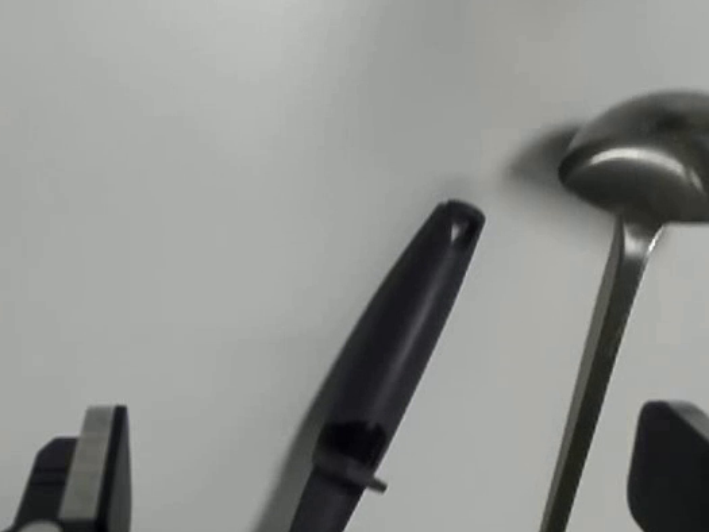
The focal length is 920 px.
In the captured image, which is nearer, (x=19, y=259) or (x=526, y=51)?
(x=19, y=259)

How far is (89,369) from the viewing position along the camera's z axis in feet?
1.24

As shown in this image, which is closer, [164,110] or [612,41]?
[164,110]

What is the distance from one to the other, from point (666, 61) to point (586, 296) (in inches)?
4.35

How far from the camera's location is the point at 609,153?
41.0cm

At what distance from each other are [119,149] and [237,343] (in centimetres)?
9.7

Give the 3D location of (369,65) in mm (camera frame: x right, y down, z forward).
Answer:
(4, -85, 406)

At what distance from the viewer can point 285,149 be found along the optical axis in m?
0.40

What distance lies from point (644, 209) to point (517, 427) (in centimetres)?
11.4

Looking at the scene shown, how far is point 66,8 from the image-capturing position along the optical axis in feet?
1.18

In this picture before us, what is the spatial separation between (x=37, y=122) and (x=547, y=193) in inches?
9.03

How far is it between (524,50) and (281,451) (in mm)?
207

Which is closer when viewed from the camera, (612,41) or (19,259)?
(19,259)

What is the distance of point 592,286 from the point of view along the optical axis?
0.46m

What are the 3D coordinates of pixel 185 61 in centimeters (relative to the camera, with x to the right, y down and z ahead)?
(-7.0, -8.4, 37.9)

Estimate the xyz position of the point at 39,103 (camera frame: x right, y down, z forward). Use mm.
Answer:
(-126, -66, 360)

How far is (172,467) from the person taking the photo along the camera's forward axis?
0.40 meters

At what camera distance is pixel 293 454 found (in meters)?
0.41

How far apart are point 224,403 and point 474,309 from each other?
0.12 meters

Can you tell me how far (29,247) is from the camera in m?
0.36

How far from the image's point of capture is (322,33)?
39.7cm
